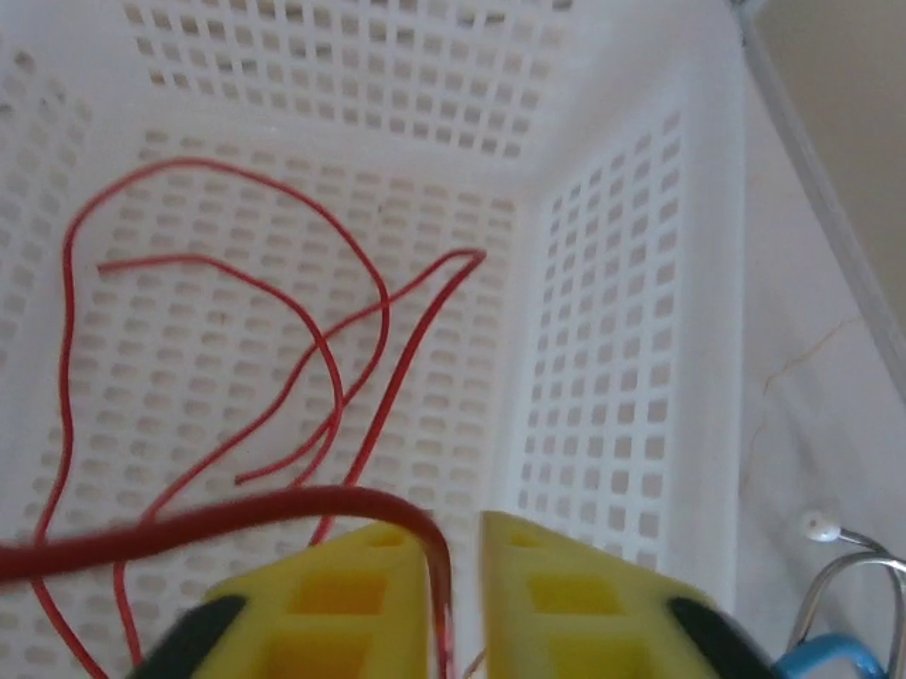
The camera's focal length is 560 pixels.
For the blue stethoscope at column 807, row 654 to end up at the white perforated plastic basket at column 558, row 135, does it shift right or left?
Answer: Left
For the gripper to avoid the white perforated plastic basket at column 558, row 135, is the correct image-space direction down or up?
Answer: Down
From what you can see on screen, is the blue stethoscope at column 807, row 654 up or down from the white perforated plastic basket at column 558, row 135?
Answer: Down
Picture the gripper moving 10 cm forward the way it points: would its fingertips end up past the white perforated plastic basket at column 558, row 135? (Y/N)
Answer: N
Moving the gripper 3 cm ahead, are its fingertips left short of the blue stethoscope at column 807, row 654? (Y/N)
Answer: Y
